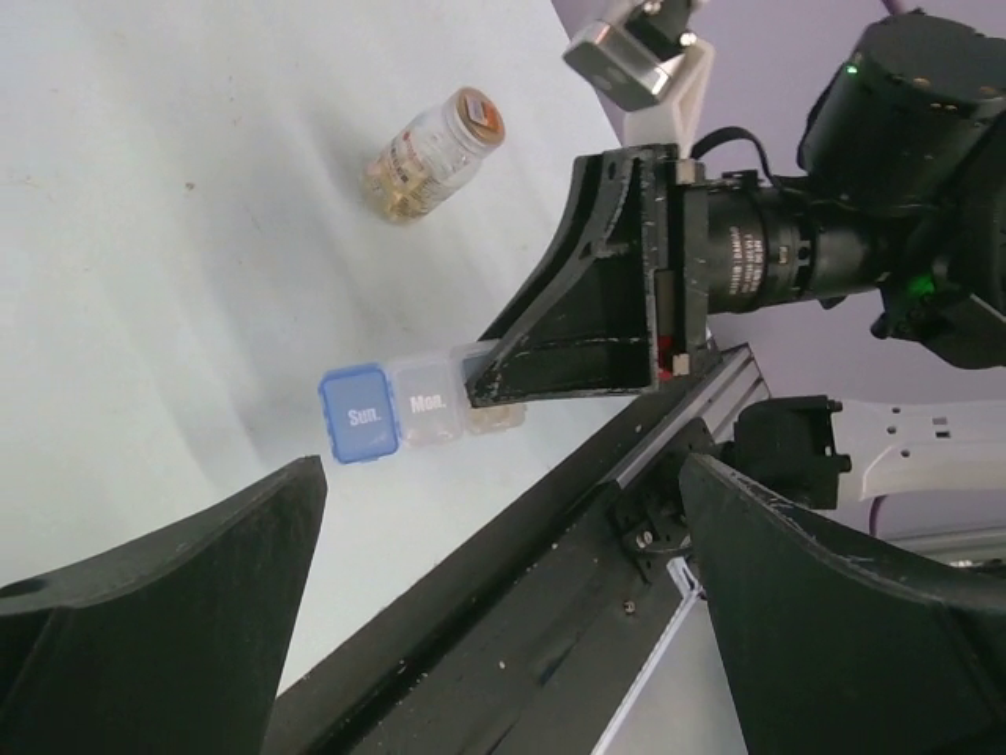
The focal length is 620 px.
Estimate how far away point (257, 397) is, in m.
0.314
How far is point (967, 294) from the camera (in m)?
0.252
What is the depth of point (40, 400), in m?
0.248
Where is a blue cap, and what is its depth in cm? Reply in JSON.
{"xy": [354, 394], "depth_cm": 25.5}
